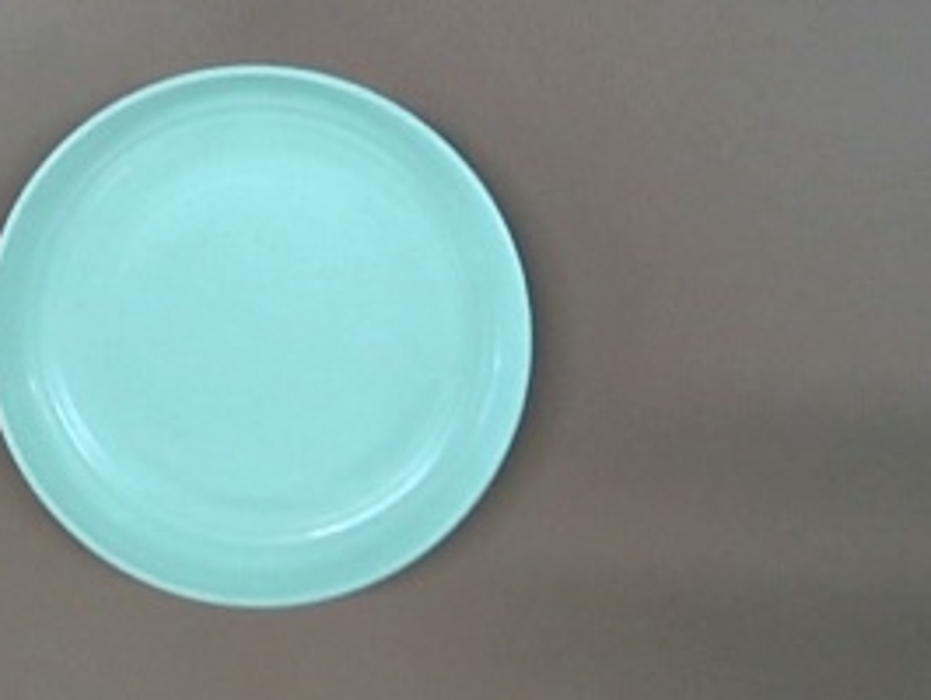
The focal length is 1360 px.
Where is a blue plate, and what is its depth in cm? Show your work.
Pixel: (260, 288)
Edge pixels: (257, 68), (257, 603)
Size in the image = 603 - 68 = 535 px
Physical size ≈ 19.9 cm
Distance = focal length * physical size / size in the image = 1360 * 19.9 / 535 = 50.6 cm
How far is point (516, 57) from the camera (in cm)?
49.3
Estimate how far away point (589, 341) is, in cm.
50.6
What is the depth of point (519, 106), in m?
0.496
